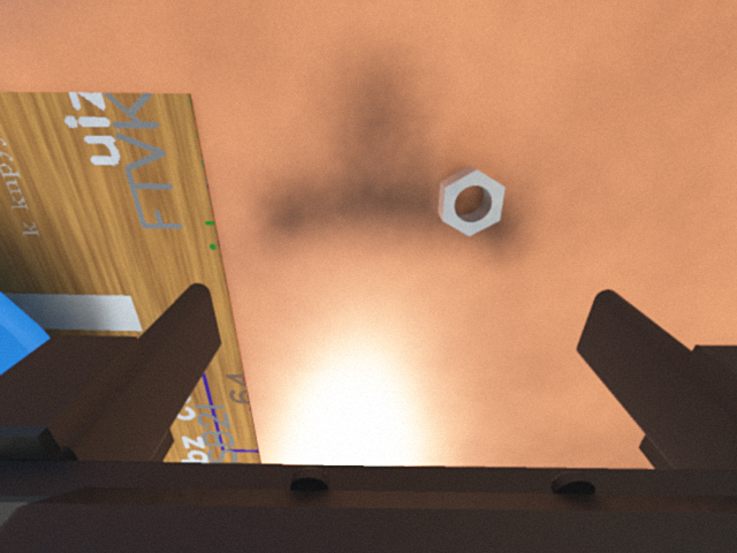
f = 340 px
Could you estimate how much farther the point at (312, 438) is from the camera than the nut near (483, 212)?
About 6.0 centimetres.

Could you estimate how much farther the point at (57, 225) is from the camera than the point at (517, 13)?
About 3.1 centimetres.

Could you estimate how much farther the point at (123, 242) is from the camera than the point at (270, 31)?
About 3.0 centimetres.

Distance of the nut near (483, 212) relative to the point at (105, 262)?
About 14.6 centimetres.

If I'm looking through this camera, how far away is the point at (661, 323)?
About 14.3 centimetres.

Estimate depth: the point at (105, 262).
About 13.6 centimetres.

Give the 3D distance separating the point at (661, 323) and the point at (517, 13).
About 13.2 centimetres.

distance the point at (312, 438) and the point at (123, 242)
About 12.6 centimetres.

